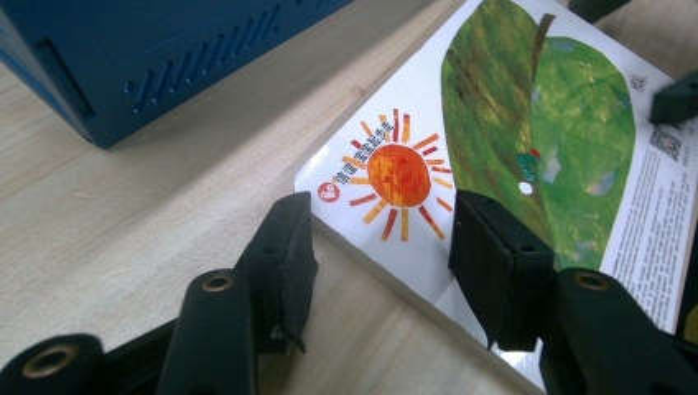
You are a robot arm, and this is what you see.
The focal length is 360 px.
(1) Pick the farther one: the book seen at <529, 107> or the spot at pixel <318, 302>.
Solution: The book seen at <529, 107> is the more distant one.
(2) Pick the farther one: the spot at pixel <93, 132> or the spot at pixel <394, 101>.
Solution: The spot at pixel <394, 101> is the more distant one.
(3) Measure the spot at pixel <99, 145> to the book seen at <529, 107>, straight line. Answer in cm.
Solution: It's about 15.3 cm.
